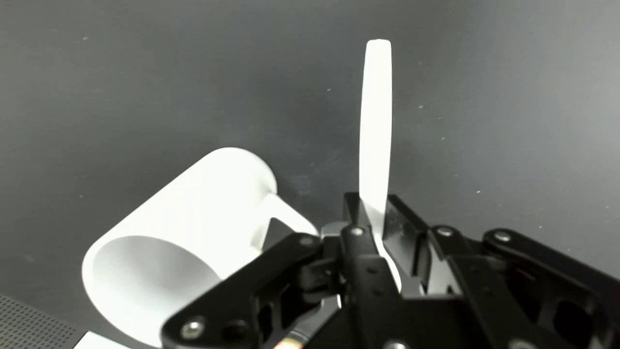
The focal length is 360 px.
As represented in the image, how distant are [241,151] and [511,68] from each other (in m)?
0.201

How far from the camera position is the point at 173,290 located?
225 mm

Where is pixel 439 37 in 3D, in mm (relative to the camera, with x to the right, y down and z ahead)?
(83, -91, 232)

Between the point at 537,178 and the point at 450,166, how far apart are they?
0.211 feet

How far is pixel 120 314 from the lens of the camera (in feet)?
0.652

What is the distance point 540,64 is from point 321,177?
17.0 cm

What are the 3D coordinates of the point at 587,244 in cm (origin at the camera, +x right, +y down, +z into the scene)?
(22.2, 5.5, 28.6)

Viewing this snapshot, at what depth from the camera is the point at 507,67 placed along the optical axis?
0.235m

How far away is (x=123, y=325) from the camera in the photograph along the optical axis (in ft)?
0.649

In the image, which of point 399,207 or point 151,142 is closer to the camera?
point 399,207

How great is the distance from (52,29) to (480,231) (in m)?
0.366

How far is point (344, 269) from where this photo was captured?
0.379 feet

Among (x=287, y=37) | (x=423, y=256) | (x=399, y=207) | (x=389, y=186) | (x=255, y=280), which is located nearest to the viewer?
(x=255, y=280)

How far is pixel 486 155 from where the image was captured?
0.867 ft

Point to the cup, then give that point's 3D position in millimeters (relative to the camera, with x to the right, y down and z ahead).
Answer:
(209, 204), at (-57, 16, 197)

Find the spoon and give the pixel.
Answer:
[375,117]

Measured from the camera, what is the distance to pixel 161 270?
225 mm

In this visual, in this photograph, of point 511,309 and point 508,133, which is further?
point 508,133

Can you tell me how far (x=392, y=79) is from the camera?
24.8 centimetres
